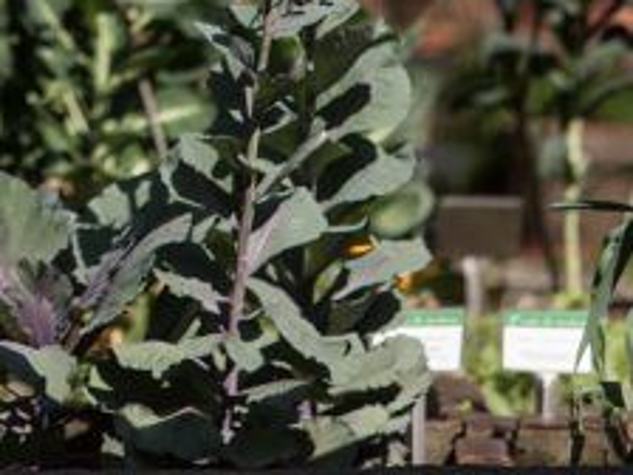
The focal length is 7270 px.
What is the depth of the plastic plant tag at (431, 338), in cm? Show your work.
Edges: (378, 339), (464, 339)
Physical size: about 12.0 cm
Size in pixels = 464 - 378 = 86 px
Distance = focal length * physical size / size in pixels = 7270 * 12.0 / 86 = 1014.4 cm
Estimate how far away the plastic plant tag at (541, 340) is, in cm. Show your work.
Edges: (500, 350), (588, 350)
Physical size: about 12.6 cm
Size in pixels = 588 - 500 = 88 px
Distance = focal length * physical size / size in pixels = 7270 * 12.6 / 88 = 1040.9 cm
